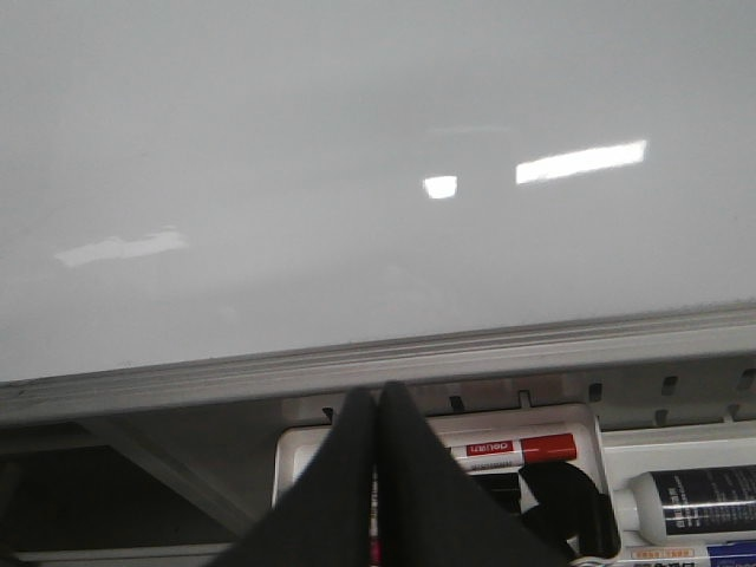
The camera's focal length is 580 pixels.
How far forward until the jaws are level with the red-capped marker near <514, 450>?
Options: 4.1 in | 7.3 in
7.3 in
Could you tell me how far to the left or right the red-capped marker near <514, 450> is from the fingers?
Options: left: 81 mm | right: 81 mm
right: 81 mm
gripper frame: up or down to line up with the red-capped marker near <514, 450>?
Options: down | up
down
